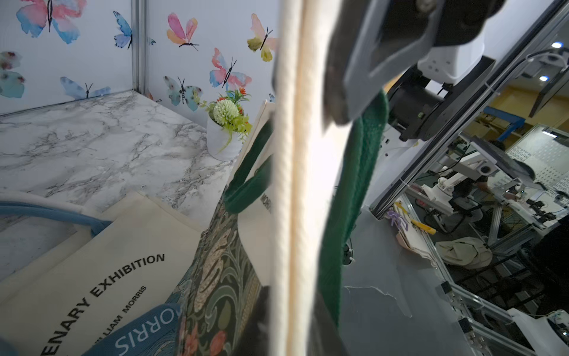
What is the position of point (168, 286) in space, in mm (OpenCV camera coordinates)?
(-194, 160, 325)

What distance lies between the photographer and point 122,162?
1.531 ft

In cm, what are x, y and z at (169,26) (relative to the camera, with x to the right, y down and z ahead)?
(-37.6, -46.3, 63.6)

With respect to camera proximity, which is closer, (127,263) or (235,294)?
(235,294)

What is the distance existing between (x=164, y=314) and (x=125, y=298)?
0.204ft

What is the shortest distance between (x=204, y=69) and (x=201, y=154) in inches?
11.56

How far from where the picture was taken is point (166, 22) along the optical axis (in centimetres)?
63.1

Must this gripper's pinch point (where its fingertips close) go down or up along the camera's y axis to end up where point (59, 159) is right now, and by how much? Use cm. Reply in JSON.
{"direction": "up", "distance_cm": 9.3}

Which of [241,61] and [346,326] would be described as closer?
[346,326]

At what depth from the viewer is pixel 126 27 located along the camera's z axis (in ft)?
2.000

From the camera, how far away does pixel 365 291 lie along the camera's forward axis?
0.513 metres

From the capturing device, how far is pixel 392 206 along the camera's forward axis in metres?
0.883

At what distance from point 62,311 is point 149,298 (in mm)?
93

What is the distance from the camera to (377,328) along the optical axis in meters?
0.068

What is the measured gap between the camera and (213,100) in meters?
0.730

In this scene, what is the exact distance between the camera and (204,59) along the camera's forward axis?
26.30 inches

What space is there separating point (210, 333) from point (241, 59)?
73.0 cm

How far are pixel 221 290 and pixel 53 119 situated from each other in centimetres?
65.6

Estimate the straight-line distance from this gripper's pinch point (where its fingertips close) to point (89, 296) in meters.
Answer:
0.339

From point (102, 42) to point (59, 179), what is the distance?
42.3 centimetres

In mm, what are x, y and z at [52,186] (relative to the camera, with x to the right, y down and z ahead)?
(-429, 9, 364)

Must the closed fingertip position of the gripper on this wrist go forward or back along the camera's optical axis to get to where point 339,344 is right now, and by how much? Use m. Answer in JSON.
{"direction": "back", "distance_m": 0.041}

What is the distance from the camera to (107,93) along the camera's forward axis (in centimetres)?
64.1

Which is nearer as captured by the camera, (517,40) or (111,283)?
(111,283)

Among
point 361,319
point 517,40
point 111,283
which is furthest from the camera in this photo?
point 517,40

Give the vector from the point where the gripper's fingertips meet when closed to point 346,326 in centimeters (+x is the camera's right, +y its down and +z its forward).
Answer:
(12.6, 23.6, 32.5)

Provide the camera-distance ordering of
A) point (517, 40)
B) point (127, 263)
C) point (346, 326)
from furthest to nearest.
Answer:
point (517, 40), point (346, 326), point (127, 263)
